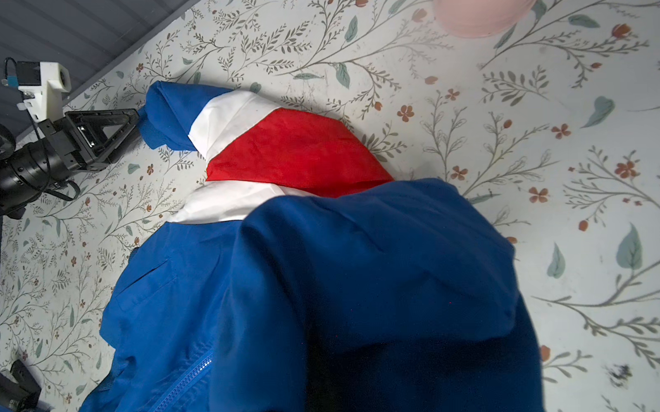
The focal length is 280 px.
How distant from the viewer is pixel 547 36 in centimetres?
27.2

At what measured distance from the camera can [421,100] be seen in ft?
0.996

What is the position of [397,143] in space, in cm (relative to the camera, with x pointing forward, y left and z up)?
(30.6, -7.1, 6.3)

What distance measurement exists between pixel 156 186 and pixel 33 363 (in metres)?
0.404

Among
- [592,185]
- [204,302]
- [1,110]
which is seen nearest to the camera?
[592,185]

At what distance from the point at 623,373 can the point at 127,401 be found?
0.437 meters

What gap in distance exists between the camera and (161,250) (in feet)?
1.041

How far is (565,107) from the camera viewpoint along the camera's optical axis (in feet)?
0.856

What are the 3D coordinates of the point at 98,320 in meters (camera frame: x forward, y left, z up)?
(0.429, 0.380, -0.176)

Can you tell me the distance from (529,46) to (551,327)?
0.235 metres

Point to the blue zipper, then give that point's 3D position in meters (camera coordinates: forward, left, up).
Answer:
(177, 387), at (0.280, 0.158, -0.175)

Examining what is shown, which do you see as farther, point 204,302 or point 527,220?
point 204,302

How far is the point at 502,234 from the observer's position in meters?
0.265

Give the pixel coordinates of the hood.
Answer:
(383, 276)

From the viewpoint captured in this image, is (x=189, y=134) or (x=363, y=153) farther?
(x=189, y=134)

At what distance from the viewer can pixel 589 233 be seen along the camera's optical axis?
0.246 m

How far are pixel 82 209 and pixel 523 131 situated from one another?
2.247 feet

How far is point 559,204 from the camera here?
0.835ft

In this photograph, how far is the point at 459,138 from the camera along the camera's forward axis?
0.940 ft
